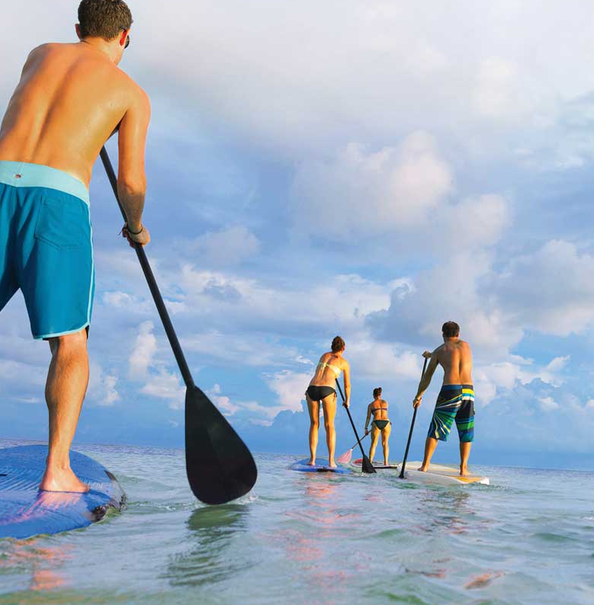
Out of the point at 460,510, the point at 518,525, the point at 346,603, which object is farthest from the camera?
the point at 460,510

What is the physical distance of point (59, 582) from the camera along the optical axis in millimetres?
1897

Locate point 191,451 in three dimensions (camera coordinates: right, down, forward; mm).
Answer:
(-646, 916, 3743)

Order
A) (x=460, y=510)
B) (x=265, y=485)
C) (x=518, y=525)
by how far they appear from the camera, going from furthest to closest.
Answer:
(x=265, y=485), (x=460, y=510), (x=518, y=525)

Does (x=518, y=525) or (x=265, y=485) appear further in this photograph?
(x=265, y=485)

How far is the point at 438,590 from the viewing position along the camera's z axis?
2.02m

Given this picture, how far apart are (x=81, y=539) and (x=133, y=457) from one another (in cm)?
1373

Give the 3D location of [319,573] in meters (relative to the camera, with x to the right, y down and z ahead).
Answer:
(0.08, 0.95, 2.14)

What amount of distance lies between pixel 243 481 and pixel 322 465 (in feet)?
20.3

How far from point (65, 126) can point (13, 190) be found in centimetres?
44

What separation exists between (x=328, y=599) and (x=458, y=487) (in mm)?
6544

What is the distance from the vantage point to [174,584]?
194cm

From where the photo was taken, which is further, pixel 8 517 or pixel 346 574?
pixel 8 517

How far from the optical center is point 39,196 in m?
3.13

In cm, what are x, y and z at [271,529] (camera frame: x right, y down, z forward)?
(-13, 116, 312)

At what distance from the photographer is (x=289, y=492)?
219 inches

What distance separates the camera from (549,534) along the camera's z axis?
372 cm

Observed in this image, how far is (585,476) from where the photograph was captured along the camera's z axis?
3162 cm

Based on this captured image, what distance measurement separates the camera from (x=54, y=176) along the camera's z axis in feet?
10.4

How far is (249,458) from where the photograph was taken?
381 centimetres

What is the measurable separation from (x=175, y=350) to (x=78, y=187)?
1381mm

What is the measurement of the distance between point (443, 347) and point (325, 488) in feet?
11.8

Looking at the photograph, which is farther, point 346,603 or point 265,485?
point 265,485
